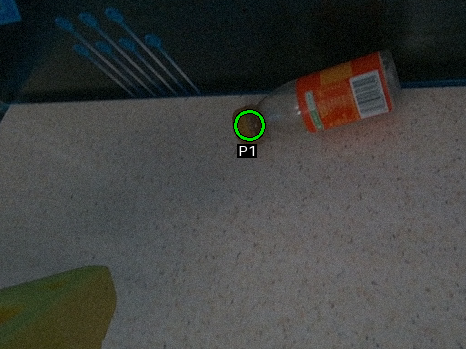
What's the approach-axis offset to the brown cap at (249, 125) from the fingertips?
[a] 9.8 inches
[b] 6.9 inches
[a] 9.8 inches

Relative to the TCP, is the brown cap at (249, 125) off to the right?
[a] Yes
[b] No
[b] No

